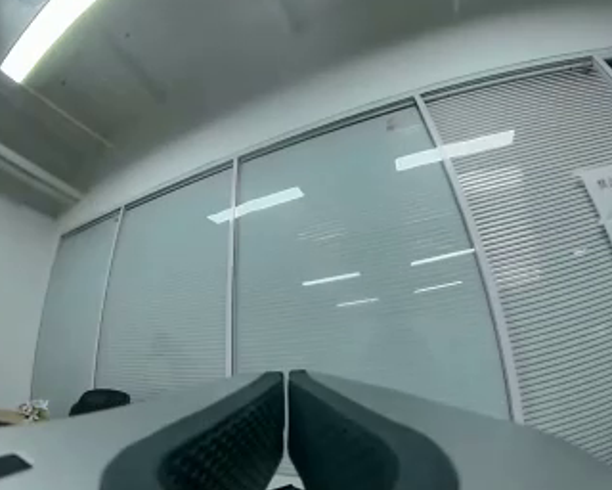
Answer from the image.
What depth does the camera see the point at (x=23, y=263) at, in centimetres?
203 centimetres.

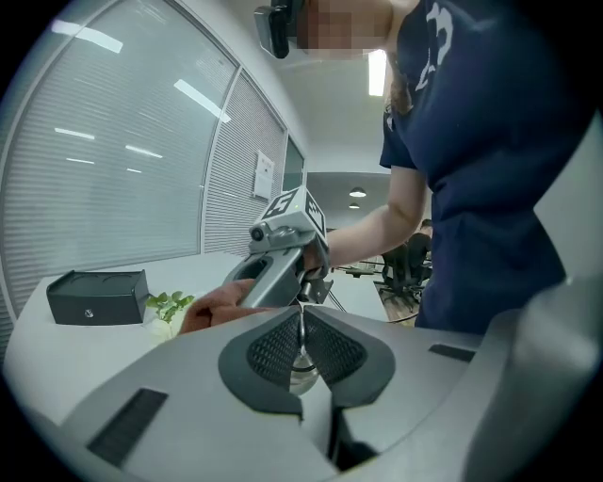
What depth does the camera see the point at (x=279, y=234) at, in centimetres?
17 centimetres.

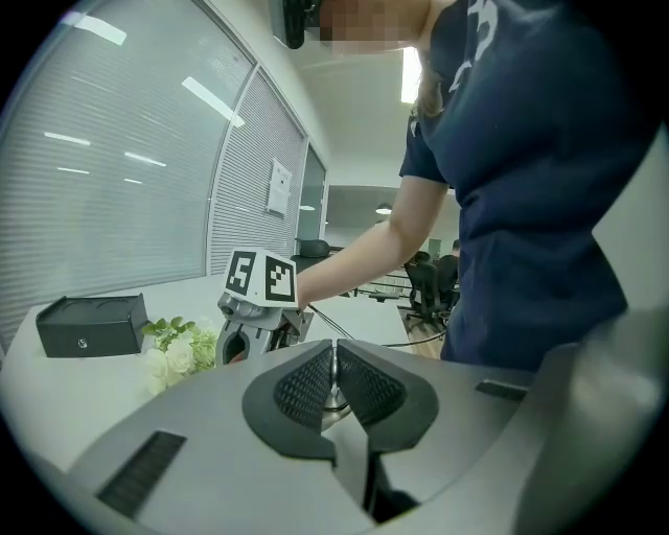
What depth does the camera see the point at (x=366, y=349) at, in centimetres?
9 centimetres.

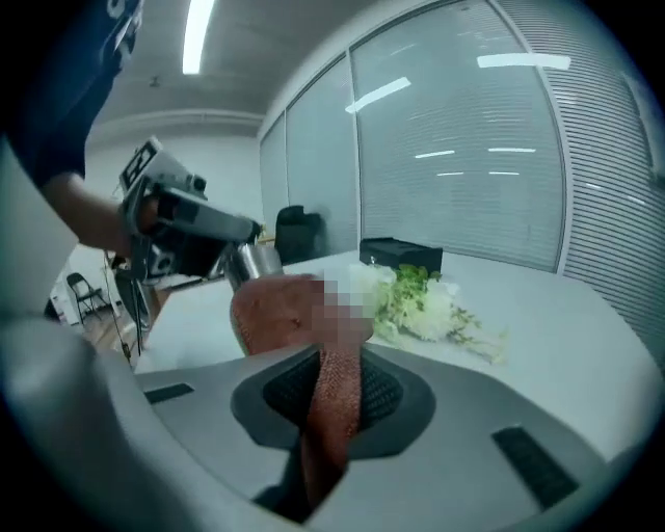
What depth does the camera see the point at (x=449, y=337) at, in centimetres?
18 centimetres.

